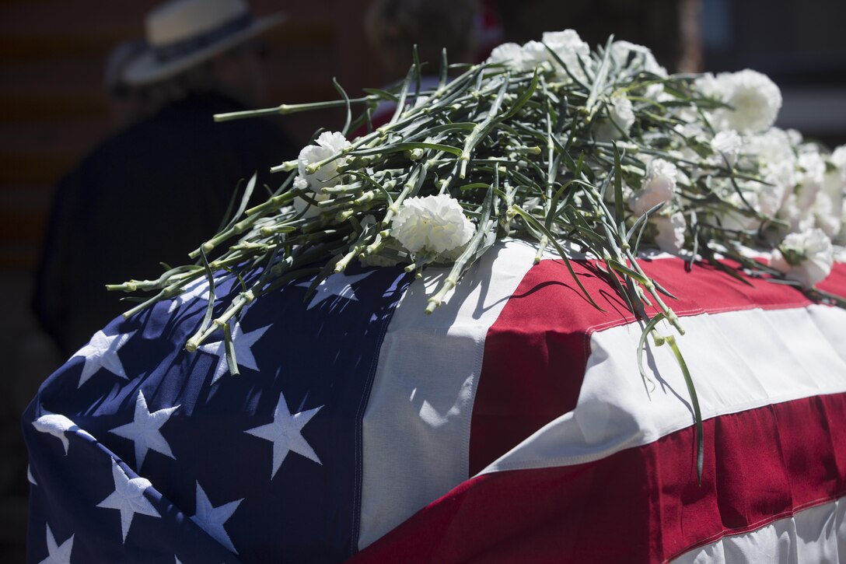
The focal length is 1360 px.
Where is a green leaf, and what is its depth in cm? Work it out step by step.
Location: (695, 404)
Edges: (672, 335), (700, 485)
Apparent size = sqrt((700 - 672)^2 + (485 - 335)^2) = 153 px
True size ≈ 13.9 cm
Distance = focal length * true size / apparent size = 1360 * 13.9 / 153 = 123.6 cm
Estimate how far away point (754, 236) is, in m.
1.708
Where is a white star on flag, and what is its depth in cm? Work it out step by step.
Location: (286, 433)
Edges: (272, 478), (284, 394)
Apparent size = sqrt((284 - 272)^2 + (478 - 394)^2) = 85 px
True size ≈ 8.2 cm
Distance = focal length * true size / apparent size = 1360 * 8.2 / 85 = 131.2 cm
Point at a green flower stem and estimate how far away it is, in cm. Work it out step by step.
Location: (294, 107)
Edges: (214, 117), (378, 97)
Apparent size = sqrt((378 - 214)^2 + (117 - 97)^2) = 165 px
True size ≈ 18.2 cm
Distance = focal length * true size / apparent size = 1360 * 18.2 / 165 = 150.0 cm
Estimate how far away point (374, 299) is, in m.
1.371
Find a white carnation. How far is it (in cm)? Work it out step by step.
Location: (431, 225)
Edges: (391, 225), (472, 225)
Apparent size = 472 - 391 = 81 px
True size ≈ 7.9 cm
Distance = focal length * true size / apparent size = 1360 * 7.9 / 81 = 132.6 cm
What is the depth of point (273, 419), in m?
1.322
